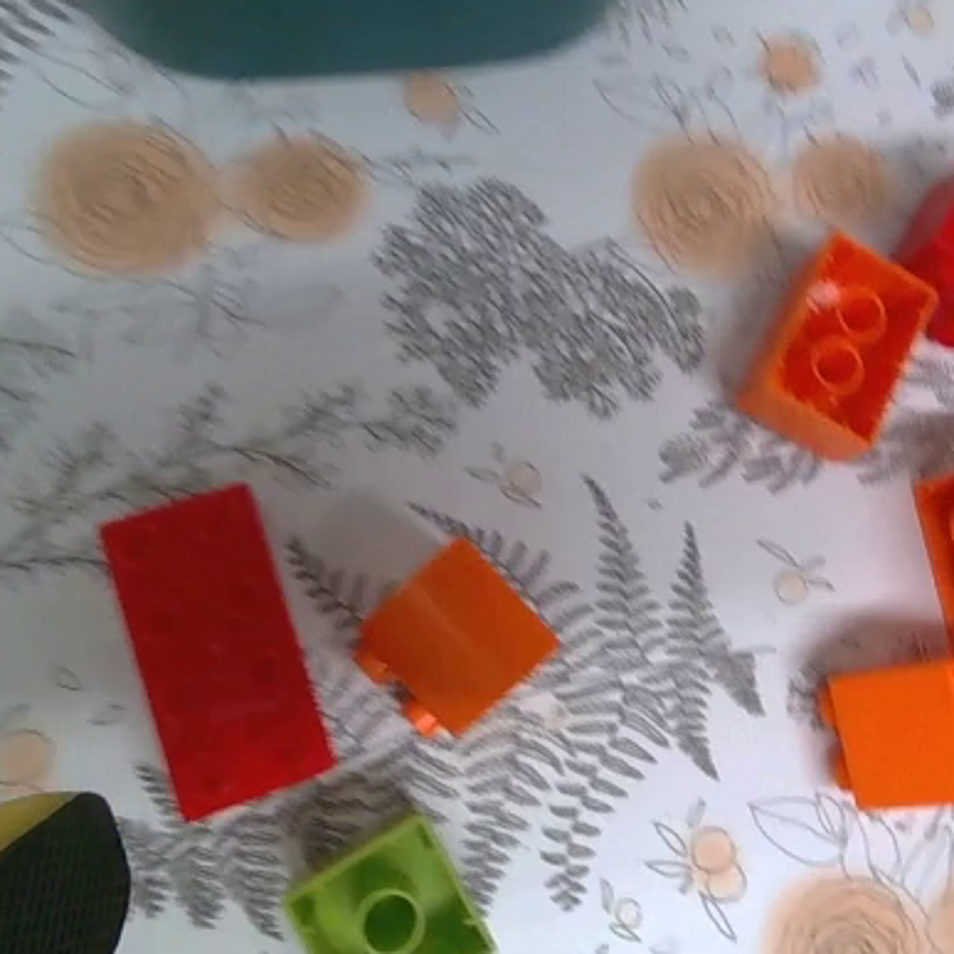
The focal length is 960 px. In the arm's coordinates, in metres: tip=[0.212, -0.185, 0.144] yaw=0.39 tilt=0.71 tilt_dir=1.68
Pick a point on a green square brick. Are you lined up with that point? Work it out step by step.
Green square brick: at (388, 923)
Going straight down, the gripper lands at: (448, 759)
Gap right in the picture ≈ -0.014 m
Gap up in the picture ≈ -0.031 m
Picture right, in the arm's axes = (cos(yaw), sin(yaw)) = (cos(0.39), sin(0.39)) = (0.925, 0.380)
Picture up, in the arm's axes = (-sin(yaw), cos(yaw)) = (-0.380, 0.925)
Move = gap right · picture right + gap up · picture up = -0.014 · (0.925, 0.380) + (-0.031) · (-0.380, 0.925) = (-0.001, -0.034) m
Target = tip + move = (0.212, -0.185) + (-0.001, -0.034) = (0.211, -0.219) m
Distance to move = √((-0.001)² + (-0.034)²) = 0.034 m
Lined up (within 0.02 m)? 0.034 ≥ 0.02, so no
